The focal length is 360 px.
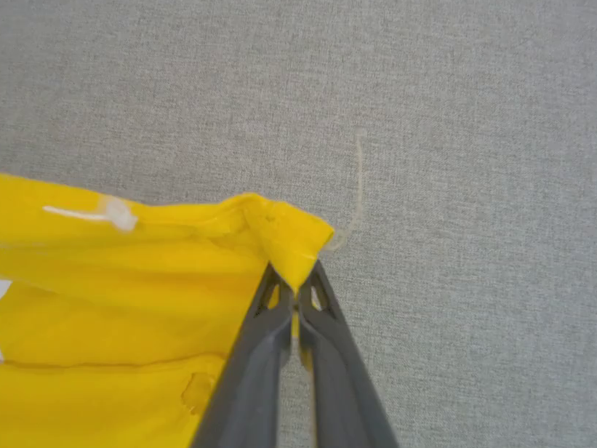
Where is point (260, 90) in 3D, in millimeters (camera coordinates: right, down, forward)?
(-20, -73, 197)

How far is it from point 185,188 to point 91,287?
6.6cm

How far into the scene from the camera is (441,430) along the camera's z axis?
0.168 m

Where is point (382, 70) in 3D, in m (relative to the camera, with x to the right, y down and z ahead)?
(0.046, -0.085, 0.201)

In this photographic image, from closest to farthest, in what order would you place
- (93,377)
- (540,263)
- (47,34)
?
(93,377)
(540,263)
(47,34)

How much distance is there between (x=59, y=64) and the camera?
0.202 metres

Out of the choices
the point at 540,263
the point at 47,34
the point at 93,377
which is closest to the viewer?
the point at 93,377

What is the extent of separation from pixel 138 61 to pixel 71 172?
74 mm

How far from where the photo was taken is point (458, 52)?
0.675 ft

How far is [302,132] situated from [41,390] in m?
0.180

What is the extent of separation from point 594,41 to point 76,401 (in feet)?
1.106

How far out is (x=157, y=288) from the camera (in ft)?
0.510

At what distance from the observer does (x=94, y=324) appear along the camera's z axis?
6.58 inches

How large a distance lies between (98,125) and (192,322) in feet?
0.398

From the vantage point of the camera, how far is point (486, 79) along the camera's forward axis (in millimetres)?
202

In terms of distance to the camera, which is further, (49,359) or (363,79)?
(363,79)

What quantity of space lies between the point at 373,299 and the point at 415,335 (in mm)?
26

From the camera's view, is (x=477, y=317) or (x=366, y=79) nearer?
(x=477, y=317)

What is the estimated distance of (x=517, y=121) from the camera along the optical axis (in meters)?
0.196

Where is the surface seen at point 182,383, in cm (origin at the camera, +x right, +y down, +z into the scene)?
(-5.2, 7.2, 15.8)

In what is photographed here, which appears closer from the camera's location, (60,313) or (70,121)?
(60,313)

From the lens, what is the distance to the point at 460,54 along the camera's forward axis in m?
0.205

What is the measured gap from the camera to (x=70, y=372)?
16.2 cm
